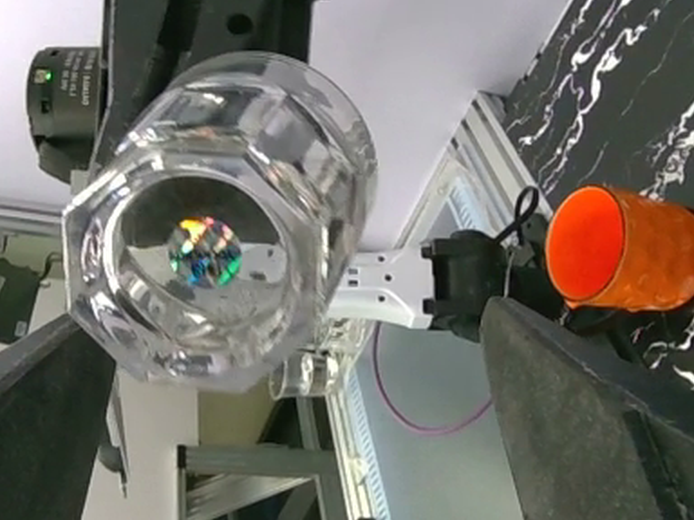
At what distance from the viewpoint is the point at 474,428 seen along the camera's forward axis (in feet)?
2.59

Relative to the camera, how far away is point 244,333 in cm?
11.8

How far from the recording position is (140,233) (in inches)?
4.49

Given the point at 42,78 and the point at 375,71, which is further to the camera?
the point at 375,71

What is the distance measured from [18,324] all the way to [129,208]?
78.7 centimetres

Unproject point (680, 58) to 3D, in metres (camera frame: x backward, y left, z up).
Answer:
(-0.580, -0.272, 0.165)

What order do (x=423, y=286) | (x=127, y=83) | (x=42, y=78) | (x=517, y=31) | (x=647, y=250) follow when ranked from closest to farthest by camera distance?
(x=127, y=83) → (x=42, y=78) → (x=647, y=250) → (x=423, y=286) → (x=517, y=31)

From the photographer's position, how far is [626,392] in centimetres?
9.1

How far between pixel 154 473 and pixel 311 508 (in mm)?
671

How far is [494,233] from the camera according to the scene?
2.629ft

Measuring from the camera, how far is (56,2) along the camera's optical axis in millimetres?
688

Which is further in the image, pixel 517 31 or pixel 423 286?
pixel 517 31

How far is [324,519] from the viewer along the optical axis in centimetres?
258.7

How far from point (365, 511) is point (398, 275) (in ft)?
1.74

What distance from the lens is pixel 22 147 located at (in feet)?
2.62

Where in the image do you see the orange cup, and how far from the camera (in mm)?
(626, 248), 500 mm

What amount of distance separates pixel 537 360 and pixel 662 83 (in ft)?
1.84

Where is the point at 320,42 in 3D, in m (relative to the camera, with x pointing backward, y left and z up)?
(-0.776, 0.030, 0.244)
